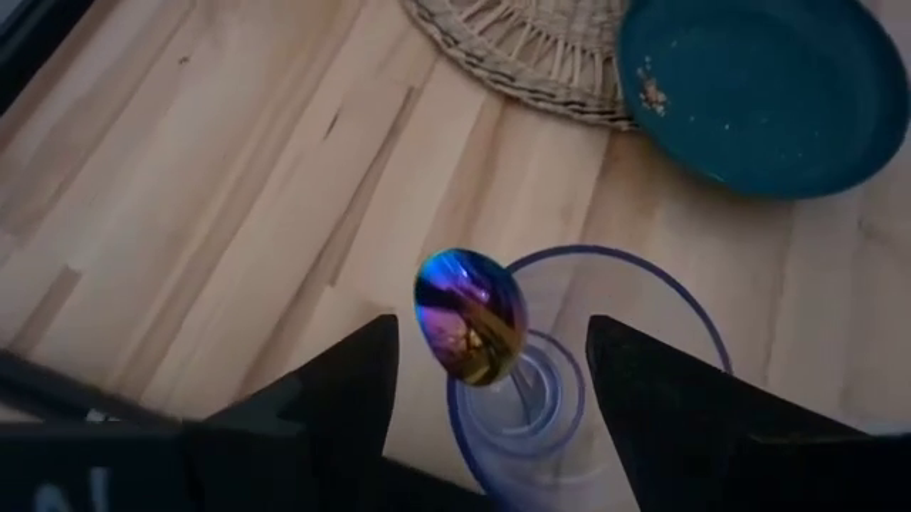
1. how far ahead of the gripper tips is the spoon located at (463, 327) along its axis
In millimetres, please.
14 millimetres
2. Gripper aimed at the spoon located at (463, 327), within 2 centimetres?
yes
